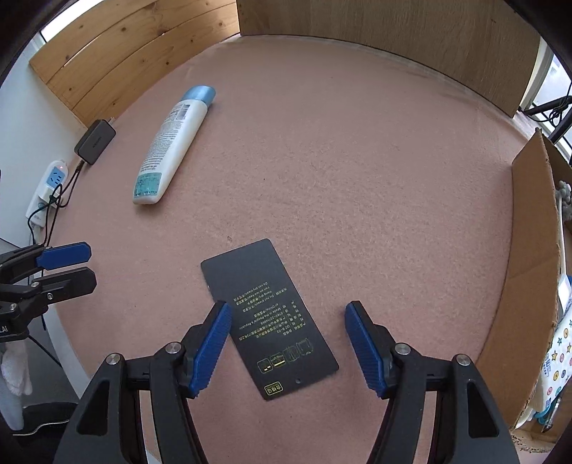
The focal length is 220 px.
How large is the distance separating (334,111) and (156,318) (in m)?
0.229

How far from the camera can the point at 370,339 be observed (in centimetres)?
8.0

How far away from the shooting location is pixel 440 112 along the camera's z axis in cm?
16.2

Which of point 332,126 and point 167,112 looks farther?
point 167,112

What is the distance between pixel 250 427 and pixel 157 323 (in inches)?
3.79

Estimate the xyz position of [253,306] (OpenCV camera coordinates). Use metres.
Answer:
(-0.020, 0.035, 0.129)

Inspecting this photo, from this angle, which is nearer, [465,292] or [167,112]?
[465,292]

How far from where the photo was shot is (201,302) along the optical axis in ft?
0.439

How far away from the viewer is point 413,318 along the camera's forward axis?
4.44 inches

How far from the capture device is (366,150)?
15.4 cm

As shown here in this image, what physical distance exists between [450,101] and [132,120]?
1.463 ft

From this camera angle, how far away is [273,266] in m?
0.135

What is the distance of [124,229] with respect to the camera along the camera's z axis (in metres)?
0.165

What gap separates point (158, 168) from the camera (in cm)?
15.2

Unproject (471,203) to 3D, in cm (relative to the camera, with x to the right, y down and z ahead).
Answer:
(14.8, -3.6, 12.8)

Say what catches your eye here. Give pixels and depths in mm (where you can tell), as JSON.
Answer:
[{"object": "bottle", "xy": [171, 150], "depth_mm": 156}, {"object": "matte card", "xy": [267, 313], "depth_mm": 126}, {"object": "corrugated box wall", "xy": [528, 272]}]

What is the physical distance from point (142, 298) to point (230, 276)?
7.9cm

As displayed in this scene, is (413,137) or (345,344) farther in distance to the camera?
(413,137)
